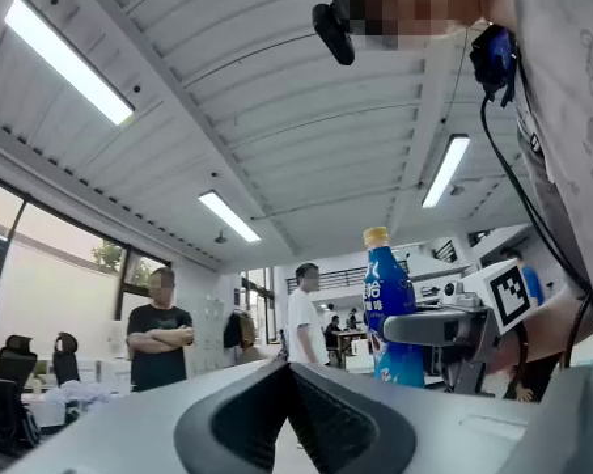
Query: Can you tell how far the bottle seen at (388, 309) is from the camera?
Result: 19.7 centimetres.
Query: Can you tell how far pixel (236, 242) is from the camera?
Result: 380.6 centimetres.
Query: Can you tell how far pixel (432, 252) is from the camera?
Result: 619.8 centimetres.
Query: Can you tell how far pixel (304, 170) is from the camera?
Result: 232.6 centimetres.
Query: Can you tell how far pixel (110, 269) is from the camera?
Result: 223.6 centimetres.
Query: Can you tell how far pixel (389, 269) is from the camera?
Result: 21.2 centimetres.
